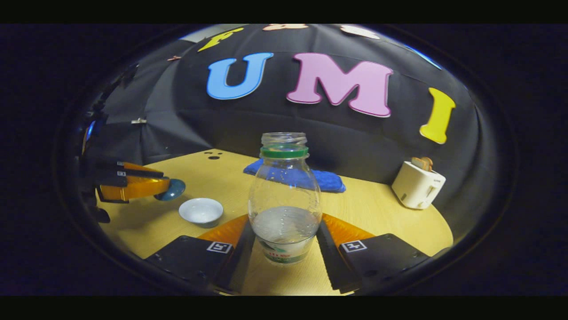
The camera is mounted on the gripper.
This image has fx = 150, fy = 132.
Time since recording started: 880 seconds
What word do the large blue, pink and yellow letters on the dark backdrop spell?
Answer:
UMI
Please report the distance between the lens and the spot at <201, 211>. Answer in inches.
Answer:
8.4 in.
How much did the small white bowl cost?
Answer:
Can't tell from the photo.
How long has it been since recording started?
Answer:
880 seconds
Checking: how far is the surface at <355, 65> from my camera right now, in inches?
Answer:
12.8 in.
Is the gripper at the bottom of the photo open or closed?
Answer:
The gripper is open, with its fingers spread apart.
